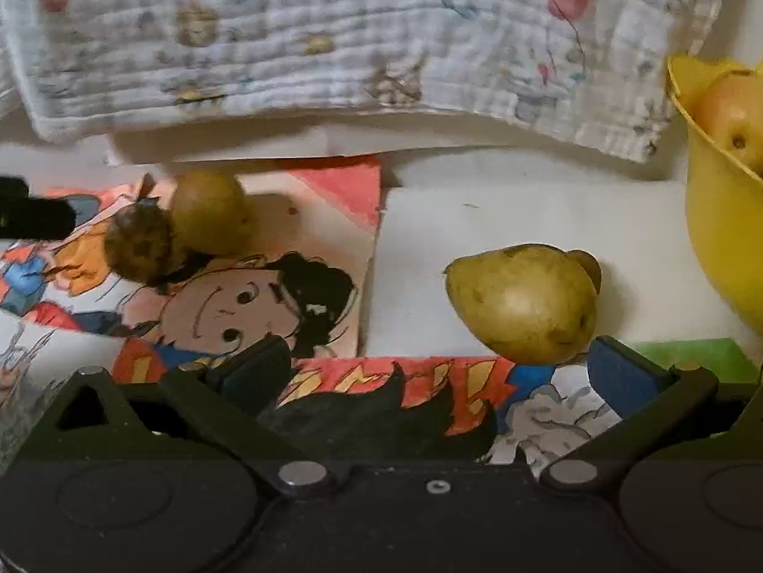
Q1. Would the claim 'the yellow-green pear sits to the left of the drawings from the camera's view' be accurate?
A1. No

Q2. Which side edge, right or left, would the yellow-green pear leave the frame through if it took the longest horizontal path out?
A2. Left

Q3. If the photo were rotated 360 degrees, which side would the yellow bowl seen at (760, 291) end up on, right or left?
A3. Right

